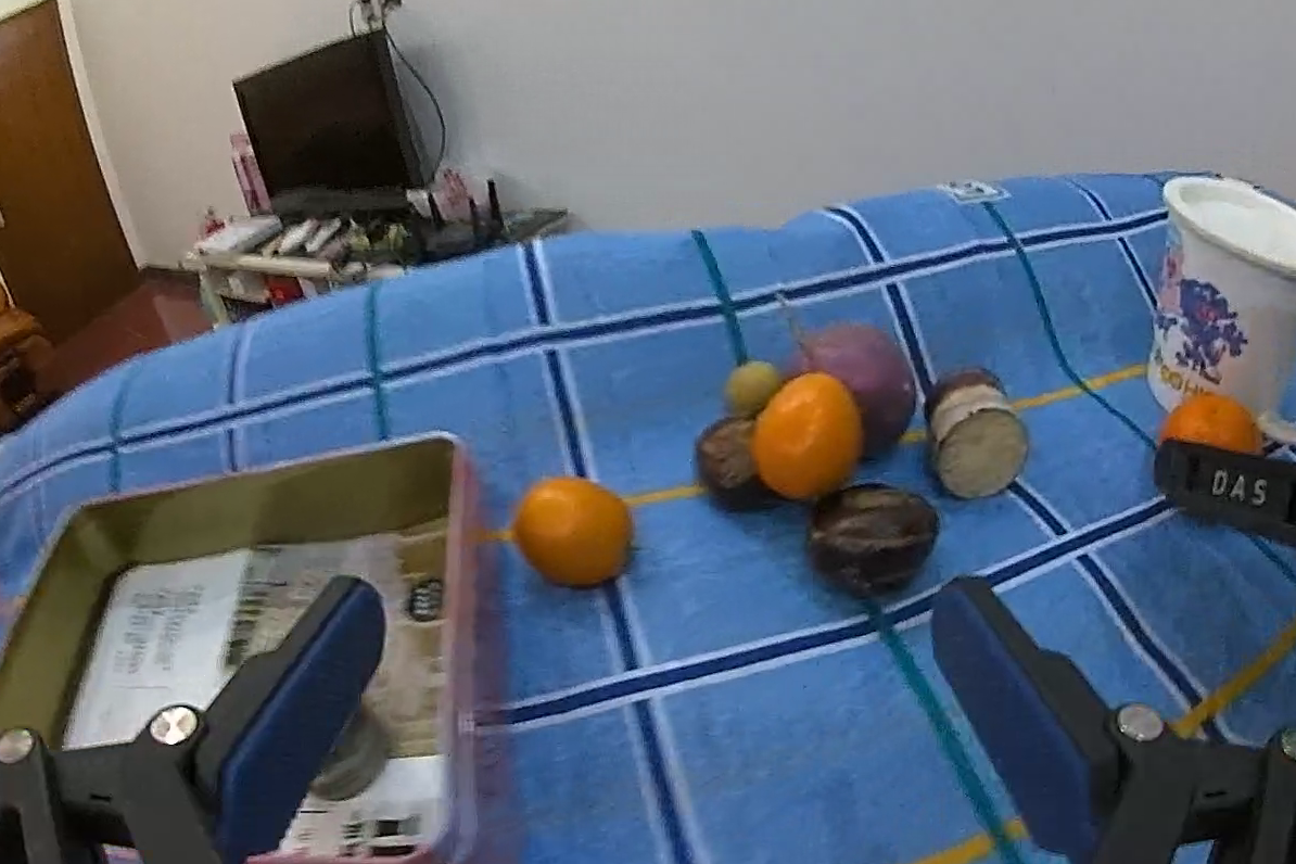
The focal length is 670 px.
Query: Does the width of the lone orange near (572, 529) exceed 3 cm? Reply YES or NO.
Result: YES
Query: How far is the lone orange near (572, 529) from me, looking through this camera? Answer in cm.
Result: 20.8 cm
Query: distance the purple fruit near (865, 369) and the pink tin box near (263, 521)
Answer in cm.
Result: 24.2 cm
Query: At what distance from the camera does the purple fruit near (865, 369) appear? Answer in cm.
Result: 23.0 cm
